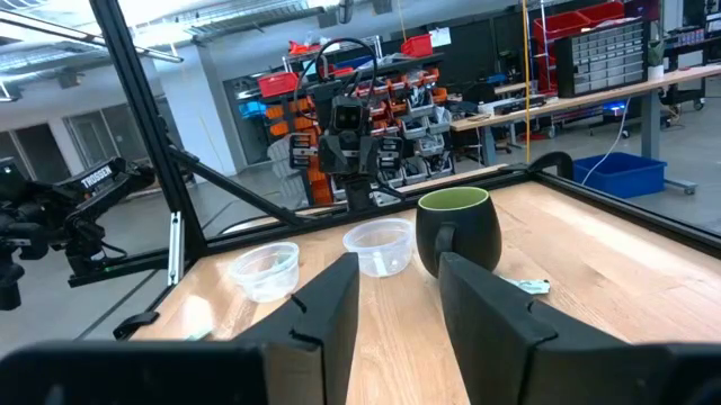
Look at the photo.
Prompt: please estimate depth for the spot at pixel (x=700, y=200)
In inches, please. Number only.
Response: 85.7

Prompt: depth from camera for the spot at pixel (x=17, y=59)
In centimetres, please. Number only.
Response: 438.9

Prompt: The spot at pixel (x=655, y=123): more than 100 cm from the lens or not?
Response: yes

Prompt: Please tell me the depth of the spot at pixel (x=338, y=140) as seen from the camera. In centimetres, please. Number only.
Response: 57.9

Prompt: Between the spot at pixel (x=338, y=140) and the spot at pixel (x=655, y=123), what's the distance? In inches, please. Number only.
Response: 111.9

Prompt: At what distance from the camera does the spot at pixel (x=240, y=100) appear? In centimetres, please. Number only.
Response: 509.4

